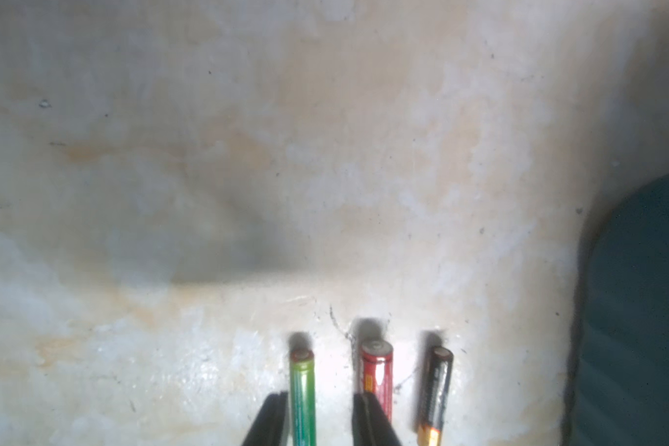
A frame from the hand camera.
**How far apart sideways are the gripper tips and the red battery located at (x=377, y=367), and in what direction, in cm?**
1.9 right

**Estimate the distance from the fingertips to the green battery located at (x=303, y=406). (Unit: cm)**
4.3

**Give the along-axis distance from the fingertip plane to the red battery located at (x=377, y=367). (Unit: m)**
0.028

